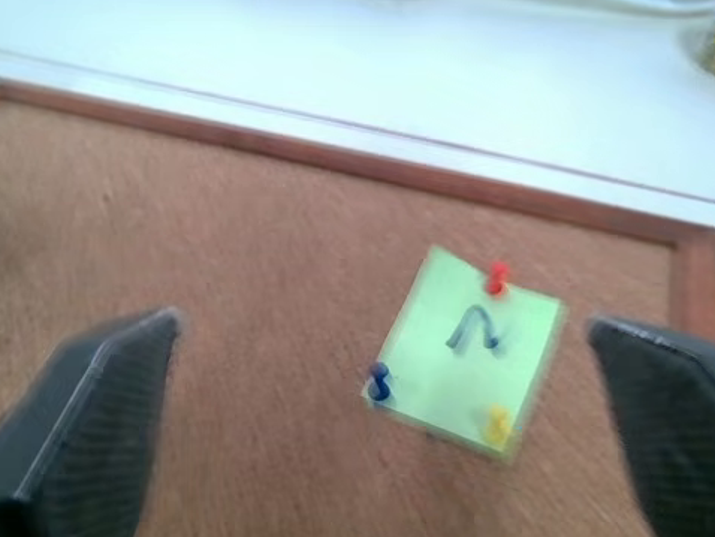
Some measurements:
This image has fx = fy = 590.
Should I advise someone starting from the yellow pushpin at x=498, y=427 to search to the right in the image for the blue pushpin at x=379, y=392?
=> No
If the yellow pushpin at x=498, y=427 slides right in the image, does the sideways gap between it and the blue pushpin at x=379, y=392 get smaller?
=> No
